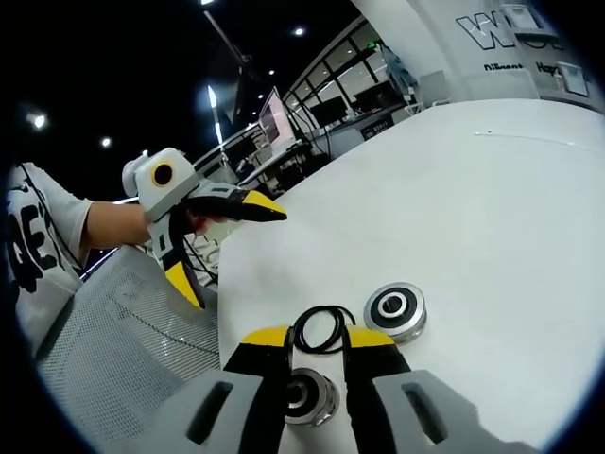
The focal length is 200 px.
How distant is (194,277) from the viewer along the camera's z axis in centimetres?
16.0

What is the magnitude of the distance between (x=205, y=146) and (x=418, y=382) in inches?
174.42

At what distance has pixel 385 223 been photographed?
0.733ft

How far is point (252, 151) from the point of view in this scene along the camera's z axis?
8.557ft

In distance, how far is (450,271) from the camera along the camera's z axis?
0.125 m

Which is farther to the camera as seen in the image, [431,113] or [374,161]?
[431,113]

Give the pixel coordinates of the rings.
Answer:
(321,327)

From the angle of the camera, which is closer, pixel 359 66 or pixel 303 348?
pixel 303 348

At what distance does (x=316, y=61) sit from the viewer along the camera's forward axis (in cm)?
236.0

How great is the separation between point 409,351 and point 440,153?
342 mm

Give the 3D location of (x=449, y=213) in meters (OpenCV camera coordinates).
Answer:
(0.146, -0.021, 0.173)

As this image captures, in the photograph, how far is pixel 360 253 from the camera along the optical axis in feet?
0.670

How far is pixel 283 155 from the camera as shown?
638 mm

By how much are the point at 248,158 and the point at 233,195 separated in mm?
2807

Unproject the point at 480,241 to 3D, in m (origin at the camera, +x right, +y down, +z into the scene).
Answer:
(0.143, 0.007, 0.123)

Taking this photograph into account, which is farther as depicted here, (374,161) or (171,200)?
(374,161)

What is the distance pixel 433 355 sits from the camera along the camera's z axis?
8.6 cm

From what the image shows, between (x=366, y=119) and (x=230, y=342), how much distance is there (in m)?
1.807
